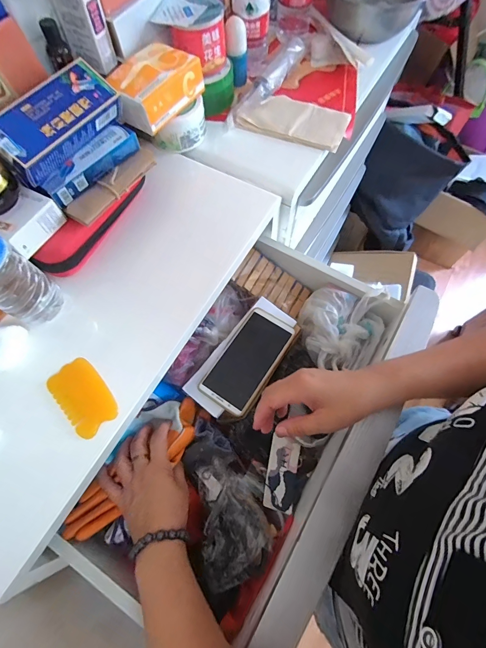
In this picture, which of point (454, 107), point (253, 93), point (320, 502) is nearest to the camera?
point (320, 502)

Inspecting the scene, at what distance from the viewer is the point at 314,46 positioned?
0.610 m

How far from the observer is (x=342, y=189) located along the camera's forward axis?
1070 mm

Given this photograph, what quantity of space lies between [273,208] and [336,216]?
2.315 ft

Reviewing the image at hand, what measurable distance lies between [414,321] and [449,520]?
1.010 feet

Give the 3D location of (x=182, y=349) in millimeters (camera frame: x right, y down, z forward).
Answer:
(-92, 39, 495)

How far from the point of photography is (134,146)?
445 millimetres

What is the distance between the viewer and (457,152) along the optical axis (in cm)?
102.5

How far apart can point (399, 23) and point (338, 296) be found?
0.521 m

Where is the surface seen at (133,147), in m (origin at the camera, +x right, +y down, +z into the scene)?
(-0.149, -0.240, 0.443)

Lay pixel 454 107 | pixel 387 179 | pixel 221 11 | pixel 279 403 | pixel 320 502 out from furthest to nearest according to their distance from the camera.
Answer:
pixel 454 107, pixel 387 179, pixel 221 11, pixel 320 502, pixel 279 403

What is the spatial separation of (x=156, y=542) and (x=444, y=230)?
1.438 m

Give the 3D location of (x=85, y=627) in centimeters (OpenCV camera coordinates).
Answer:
(-19.5, 37.7, 40.5)

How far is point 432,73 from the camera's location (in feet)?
4.394

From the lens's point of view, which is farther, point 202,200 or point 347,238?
point 347,238

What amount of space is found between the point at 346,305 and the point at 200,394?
0.256m

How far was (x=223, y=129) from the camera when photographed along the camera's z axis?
0.551 metres

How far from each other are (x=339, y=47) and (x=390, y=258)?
28.44 inches

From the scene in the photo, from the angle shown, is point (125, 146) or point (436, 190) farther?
point (436, 190)

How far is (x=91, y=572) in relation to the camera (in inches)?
14.75

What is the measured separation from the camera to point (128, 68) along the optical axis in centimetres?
45.1

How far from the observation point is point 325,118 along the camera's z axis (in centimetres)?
55.7

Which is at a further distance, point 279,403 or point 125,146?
point 125,146
